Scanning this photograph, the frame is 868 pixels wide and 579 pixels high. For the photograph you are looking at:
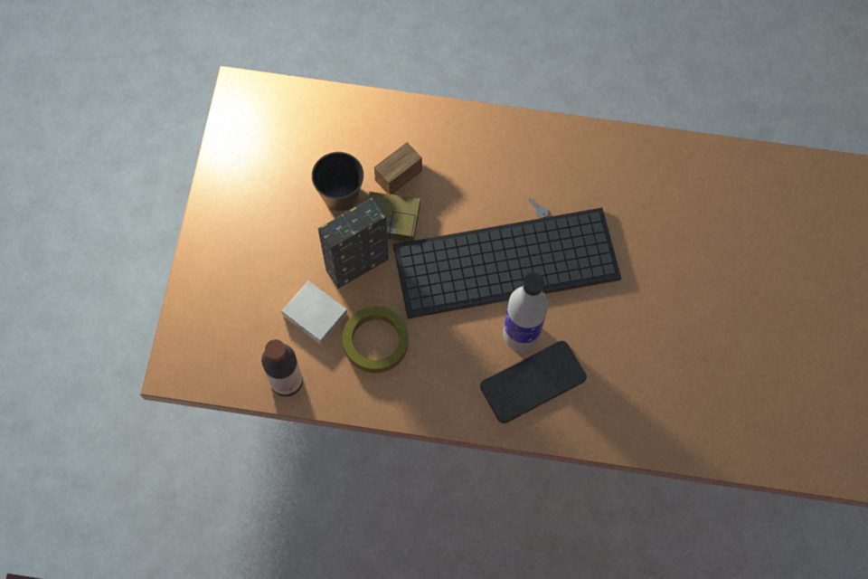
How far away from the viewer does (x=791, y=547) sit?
2.616 meters

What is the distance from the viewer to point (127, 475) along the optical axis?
8.707 feet

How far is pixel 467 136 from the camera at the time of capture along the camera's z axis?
2.092 meters

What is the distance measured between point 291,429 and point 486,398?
885 mm

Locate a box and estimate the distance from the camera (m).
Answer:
(315, 312), 1.947 m

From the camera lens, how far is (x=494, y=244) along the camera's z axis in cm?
200.1

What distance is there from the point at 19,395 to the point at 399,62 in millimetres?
1207

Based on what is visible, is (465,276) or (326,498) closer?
(465,276)

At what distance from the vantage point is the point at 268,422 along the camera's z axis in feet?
8.859

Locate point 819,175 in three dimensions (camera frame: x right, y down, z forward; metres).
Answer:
(0.660, -0.194, 2.073)

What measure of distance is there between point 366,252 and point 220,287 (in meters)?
0.258

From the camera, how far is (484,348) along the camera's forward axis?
6.414ft

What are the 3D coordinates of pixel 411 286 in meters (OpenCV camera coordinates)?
(-0.036, -0.005, 1.974)

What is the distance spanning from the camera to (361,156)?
6.807 ft

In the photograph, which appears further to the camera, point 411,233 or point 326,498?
point 326,498

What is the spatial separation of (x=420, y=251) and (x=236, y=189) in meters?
0.335

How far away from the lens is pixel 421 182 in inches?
81.07

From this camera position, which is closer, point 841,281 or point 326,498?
point 841,281

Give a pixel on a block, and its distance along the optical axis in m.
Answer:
[398, 168], 2.010 m
